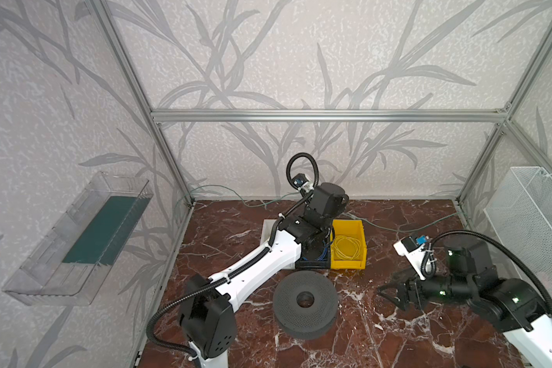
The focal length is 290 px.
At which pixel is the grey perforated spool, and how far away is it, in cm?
(305, 303), 93.1 cm
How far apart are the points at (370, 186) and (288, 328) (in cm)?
69.9
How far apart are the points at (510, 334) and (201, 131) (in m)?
1.052
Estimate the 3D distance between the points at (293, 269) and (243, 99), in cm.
59.0
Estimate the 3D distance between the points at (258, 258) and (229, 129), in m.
0.673
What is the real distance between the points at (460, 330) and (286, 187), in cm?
83.1
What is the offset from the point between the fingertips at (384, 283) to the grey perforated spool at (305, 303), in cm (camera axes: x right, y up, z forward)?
-19.1, -12.0, 26.4
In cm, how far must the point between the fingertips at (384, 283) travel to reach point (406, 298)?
9.8
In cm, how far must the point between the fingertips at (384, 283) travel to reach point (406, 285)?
10.4
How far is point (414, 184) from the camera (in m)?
1.237
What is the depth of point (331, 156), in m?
1.126
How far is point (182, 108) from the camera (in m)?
0.959
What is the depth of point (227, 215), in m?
1.192
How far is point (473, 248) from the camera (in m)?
0.484
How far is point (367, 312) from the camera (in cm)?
91.6
